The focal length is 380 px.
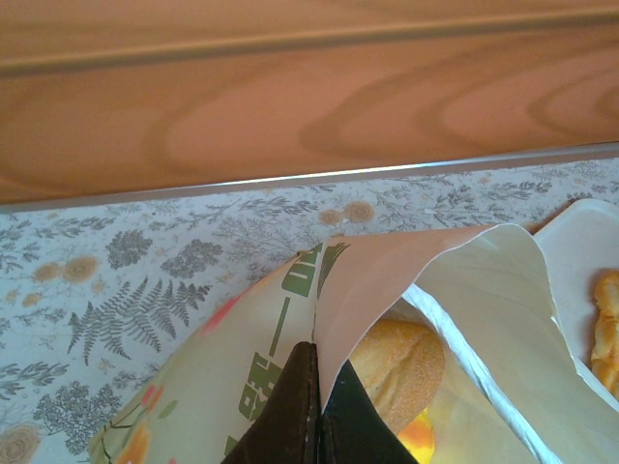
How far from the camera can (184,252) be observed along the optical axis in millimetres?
471

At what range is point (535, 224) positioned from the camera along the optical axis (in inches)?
18.88

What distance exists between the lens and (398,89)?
0.50m

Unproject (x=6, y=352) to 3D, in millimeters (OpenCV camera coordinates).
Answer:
(-319, 127, 392)

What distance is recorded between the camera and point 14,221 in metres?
0.52

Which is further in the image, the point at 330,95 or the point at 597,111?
the point at 597,111

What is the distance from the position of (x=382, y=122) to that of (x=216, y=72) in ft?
0.77

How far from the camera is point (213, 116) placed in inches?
19.69

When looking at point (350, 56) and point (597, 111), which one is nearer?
point (350, 56)

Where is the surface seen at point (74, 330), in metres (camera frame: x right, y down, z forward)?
(-0.255, 0.108, 0.406)

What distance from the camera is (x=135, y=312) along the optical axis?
0.42 metres

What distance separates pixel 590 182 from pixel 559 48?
188mm

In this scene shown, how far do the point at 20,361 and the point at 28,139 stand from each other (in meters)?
0.29

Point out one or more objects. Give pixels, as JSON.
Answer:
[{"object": "golden bun", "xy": [397, 362]}]

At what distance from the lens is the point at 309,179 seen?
22.02 inches

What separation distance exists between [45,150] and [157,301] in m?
0.28

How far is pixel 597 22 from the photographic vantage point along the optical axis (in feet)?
1.52
